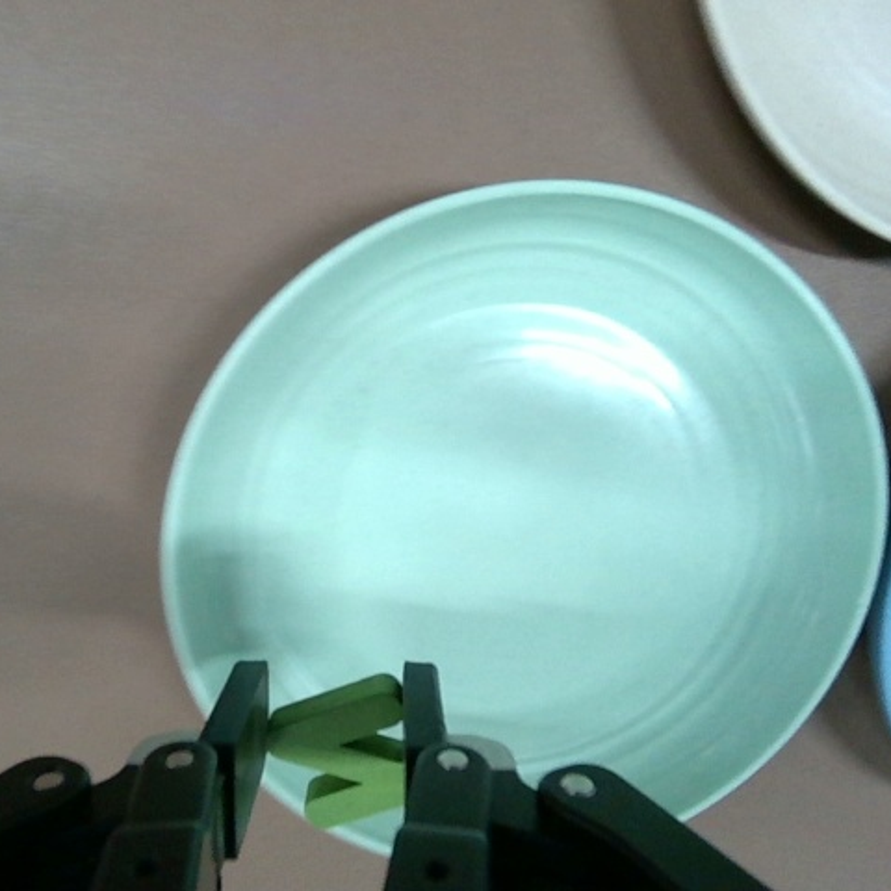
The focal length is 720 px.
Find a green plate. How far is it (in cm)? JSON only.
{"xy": [548, 446], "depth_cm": 21.1}
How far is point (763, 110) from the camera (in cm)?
17.8
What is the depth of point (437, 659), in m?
0.224
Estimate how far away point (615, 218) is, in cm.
17.8
